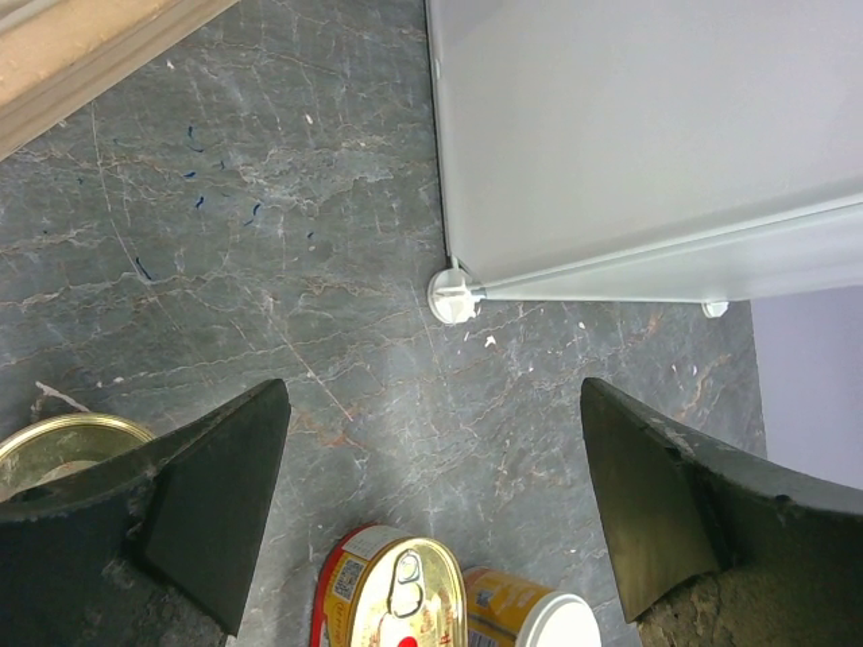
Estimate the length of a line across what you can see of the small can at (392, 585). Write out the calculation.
Real size ≈ 7.5 cm
Opposite edges: (317, 585), (463, 585)
Size in pixels = 463 − 317 = 146 px
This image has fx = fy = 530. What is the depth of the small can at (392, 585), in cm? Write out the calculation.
Distance = focal length × real size / size in pixels = 530 × 7.5 / 146 = 27.2 cm
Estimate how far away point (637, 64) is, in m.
0.245
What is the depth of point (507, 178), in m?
0.308
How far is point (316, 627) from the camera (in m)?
0.261
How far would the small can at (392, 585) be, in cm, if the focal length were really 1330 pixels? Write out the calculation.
Distance = focal length × real size / size in pixels = 1330 × 7.5 / 146 = 68.3 cm
